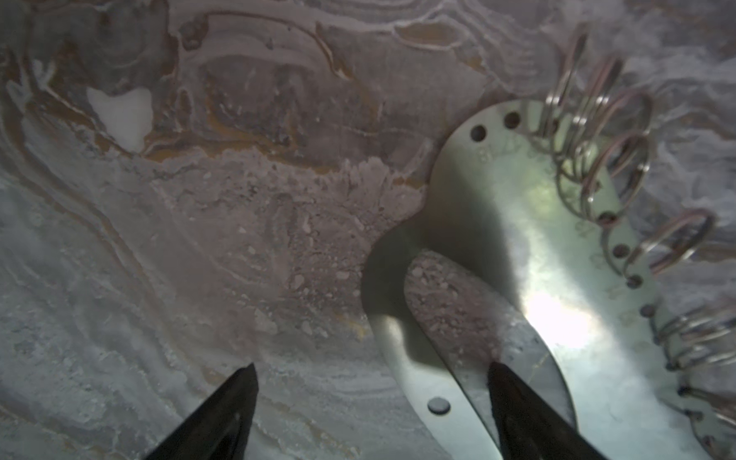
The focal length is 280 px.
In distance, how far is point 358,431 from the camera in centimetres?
11.2

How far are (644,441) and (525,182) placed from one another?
0.324ft

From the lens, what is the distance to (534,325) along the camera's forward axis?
3.54 inches

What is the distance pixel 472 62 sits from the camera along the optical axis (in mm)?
71

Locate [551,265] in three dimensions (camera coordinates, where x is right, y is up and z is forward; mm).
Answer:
(55, -10, 84)

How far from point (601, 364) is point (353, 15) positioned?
12.4 centimetres

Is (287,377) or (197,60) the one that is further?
(287,377)

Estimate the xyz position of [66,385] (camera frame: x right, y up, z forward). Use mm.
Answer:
(-129, -62, 123)

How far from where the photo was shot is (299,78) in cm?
7.7

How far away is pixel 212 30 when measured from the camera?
7.6 centimetres

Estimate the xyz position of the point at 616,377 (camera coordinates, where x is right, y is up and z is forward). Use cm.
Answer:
(8.2, -4.5, 9.2)

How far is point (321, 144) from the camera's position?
3.20 inches

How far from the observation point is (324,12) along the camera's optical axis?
0.071 meters

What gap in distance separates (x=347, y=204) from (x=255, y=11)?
54 mm

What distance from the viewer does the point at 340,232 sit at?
3.49 inches

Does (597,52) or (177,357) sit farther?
(177,357)

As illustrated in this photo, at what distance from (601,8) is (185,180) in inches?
4.79

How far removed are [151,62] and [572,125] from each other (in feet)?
0.388

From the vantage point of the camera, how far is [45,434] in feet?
0.441

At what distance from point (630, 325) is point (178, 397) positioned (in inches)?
6.56
